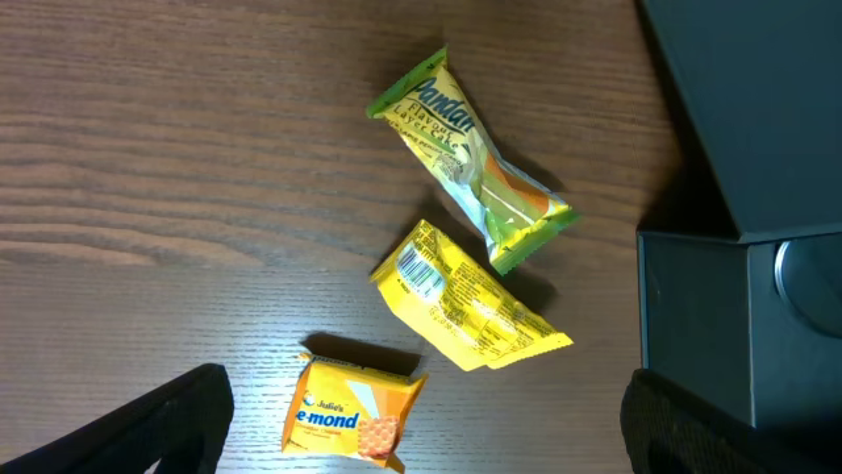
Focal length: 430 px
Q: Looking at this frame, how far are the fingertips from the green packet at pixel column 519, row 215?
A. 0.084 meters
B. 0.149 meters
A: B
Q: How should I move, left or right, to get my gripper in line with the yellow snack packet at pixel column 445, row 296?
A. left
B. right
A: B
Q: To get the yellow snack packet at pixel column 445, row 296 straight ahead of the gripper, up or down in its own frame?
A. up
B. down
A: B
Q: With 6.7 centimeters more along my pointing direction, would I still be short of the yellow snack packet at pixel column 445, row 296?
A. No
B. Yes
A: B
